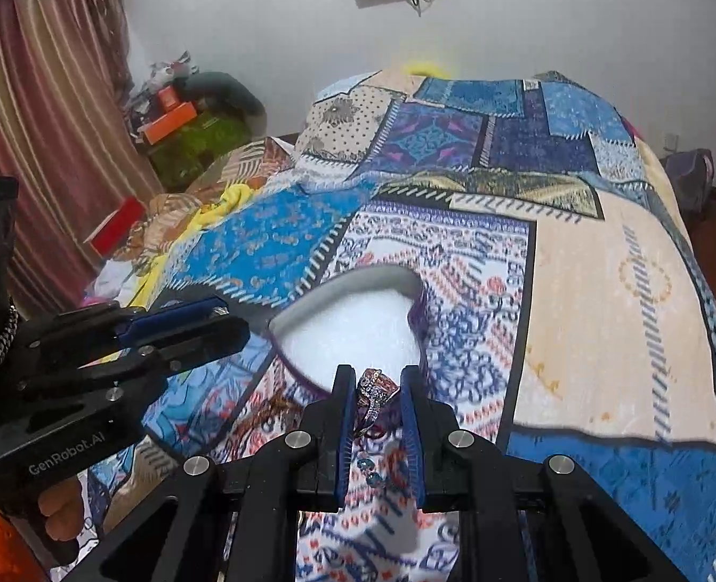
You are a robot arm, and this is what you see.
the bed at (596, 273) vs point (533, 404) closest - point (533, 404)
